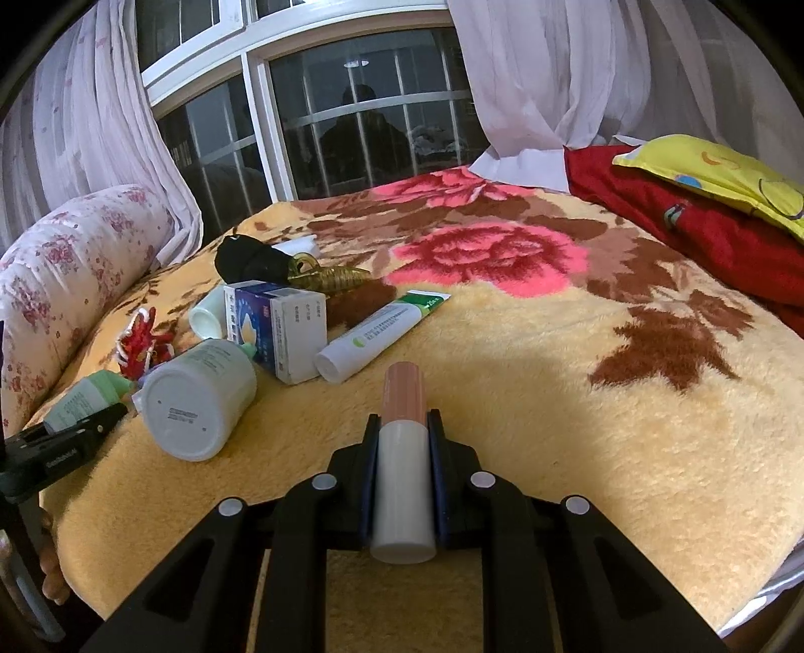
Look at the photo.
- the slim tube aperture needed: 1.6 cm
